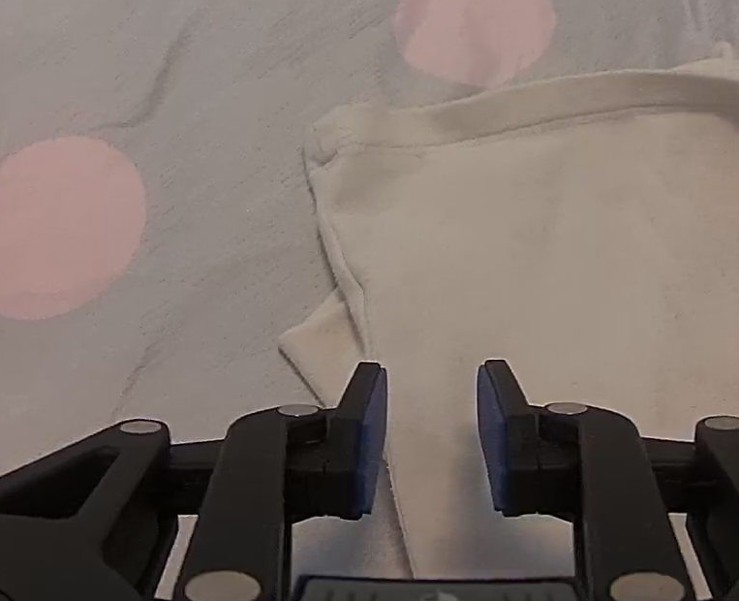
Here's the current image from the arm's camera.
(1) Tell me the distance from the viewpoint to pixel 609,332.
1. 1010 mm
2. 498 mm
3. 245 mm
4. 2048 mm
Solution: 3
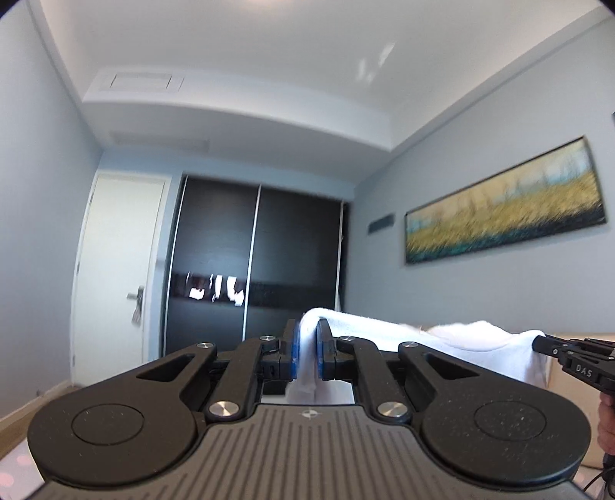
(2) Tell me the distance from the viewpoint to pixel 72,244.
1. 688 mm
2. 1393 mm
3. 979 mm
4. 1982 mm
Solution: 4
